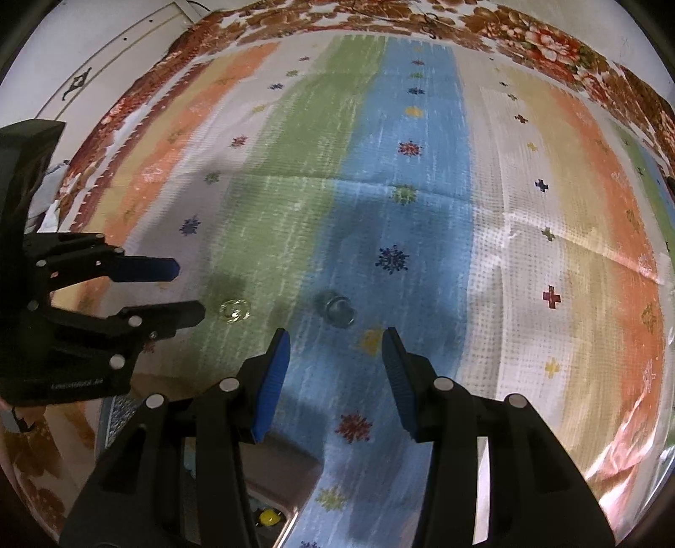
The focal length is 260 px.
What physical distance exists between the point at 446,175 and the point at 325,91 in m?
0.19

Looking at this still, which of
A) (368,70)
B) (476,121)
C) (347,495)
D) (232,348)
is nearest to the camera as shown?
(347,495)

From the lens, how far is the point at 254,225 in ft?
0.69

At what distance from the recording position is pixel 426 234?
0.19 metres

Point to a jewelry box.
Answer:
(279, 481)

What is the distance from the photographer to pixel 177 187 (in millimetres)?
244

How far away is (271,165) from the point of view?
0.23 metres

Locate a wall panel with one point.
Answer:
(106, 63)

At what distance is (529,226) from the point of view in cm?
17.7

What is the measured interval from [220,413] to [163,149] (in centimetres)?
38.1

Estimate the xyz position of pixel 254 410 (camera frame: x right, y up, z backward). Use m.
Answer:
(-0.026, -0.042, -0.069)

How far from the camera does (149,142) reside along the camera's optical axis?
12.04 inches

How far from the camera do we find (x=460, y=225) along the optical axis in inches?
7.26

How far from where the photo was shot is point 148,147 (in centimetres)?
29.8

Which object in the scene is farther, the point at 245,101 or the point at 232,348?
the point at 245,101

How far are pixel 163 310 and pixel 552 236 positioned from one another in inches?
11.65

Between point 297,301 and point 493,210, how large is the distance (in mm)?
176

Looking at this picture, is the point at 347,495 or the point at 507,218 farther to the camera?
the point at 507,218

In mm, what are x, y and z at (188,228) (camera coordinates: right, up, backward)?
(-145, 44, -220)
